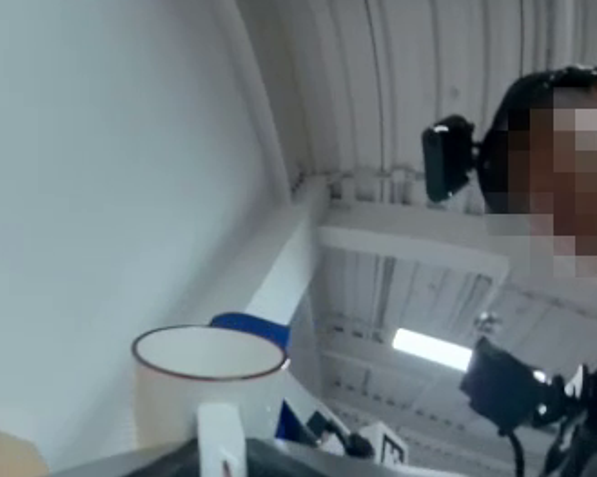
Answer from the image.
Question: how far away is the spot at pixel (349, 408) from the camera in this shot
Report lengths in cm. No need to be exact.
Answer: 378 centimetres

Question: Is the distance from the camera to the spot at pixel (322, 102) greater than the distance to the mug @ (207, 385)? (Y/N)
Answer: Y

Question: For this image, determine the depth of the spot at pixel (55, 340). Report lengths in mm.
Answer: 593 millimetres

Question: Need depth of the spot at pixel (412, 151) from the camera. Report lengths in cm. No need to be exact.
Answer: 178 centimetres

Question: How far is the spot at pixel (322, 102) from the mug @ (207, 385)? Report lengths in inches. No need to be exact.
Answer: 75 inches

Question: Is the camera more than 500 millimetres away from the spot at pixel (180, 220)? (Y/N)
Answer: Y

